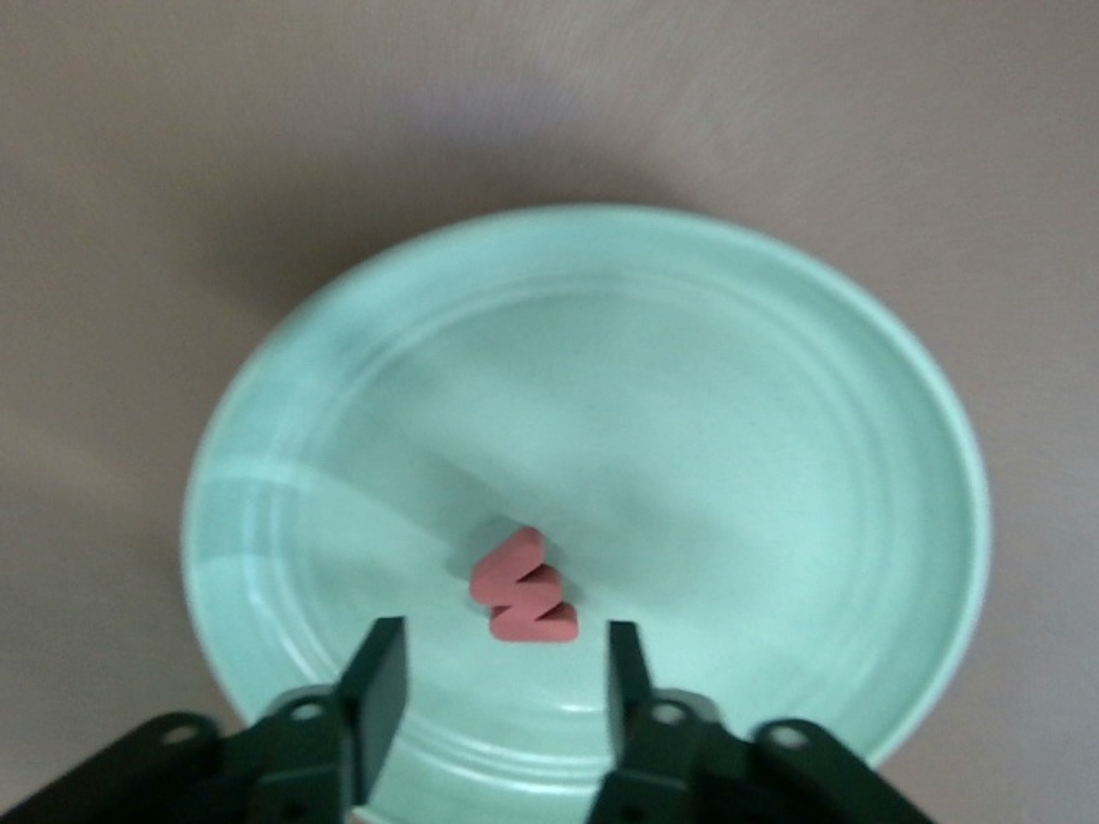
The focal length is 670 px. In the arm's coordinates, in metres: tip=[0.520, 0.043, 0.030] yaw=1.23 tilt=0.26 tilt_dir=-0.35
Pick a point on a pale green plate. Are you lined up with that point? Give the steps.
Pale green plate: at (742, 459)
Spot straight below the gripper: (514, 599)
Gap right in the picture ~ 0.061 m
Gap up in the picture ~ 0.040 m
Picture right, in the arm's axes = (cos(yaw), sin(yaw)) = (cos(1.23), sin(1.23)) = (0.334, 0.942)
Picture up, in the arm's axes = (-sin(yaw), cos(yaw)) = (-0.942, 0.334)
Move = gap right * picture right + gap up * picture up = 0.061 * (0.334, 0.942) + 0.040 * (-0.942, 0.334) = (-0.017, 0.071) m
New position = tip + move = (0.520, 0.043) + (-0.017, 0.071) = (0.503, 0.114) m
Distance to move = sqrt((-0.017)**2 + 0.071**2) = 0.073 m
Lined up (within 0.02 m)? 0.073 >= 0.02, so no
